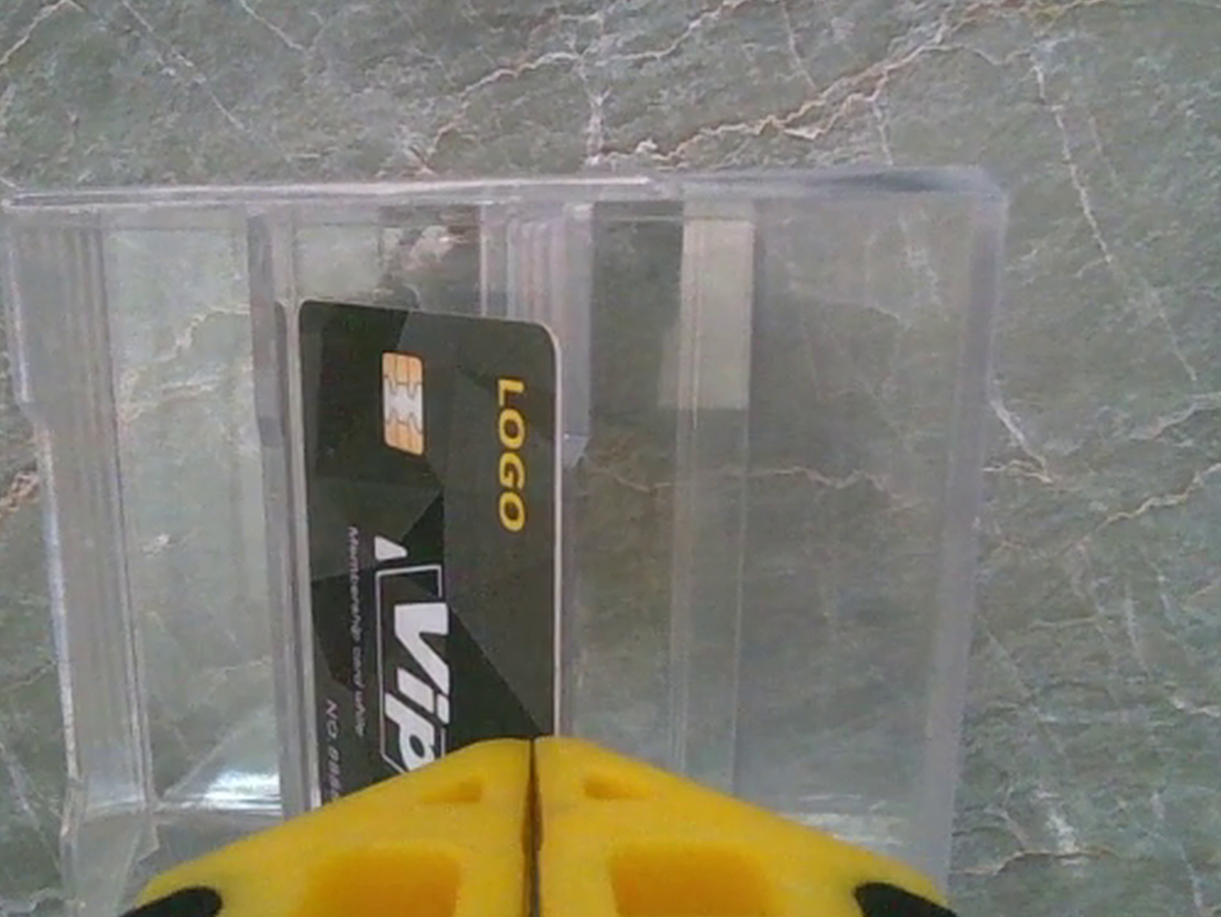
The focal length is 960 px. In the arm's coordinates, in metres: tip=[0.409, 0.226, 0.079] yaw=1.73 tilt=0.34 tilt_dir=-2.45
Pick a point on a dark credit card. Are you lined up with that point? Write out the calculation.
Dark credit card: at (430, 410)
Going straight down, the gripper lands at: (599, 588)
Error right in the image ≈ -0.014 m
Error up in the image ≈ 0.035 m
Image right, in the arm's axes = (cos(yaw), sin(yaw)) = (cos(1.73), sin(1.73)) = (-0.159, 0.987)
Image up, in the arm's axes = (-sin(yaw), cos(yaw)) = (-0.987, -0.159)
Move = error right · image right + error up · image up = -0.014 · (-0.159, 0.987) + 0.035 · (-0.987, -0.159) = (-0.032, -0.019) m
Target = tip + move = (0.409, 0.226) + (-0.032, -0.019) = (0.377, 0.207) m
Length of the move = √((-0.032)² + (-0.019)²) = 0.037 m
Lined up (within 0.02 m)? 0.037 ≥ 0.02, so no
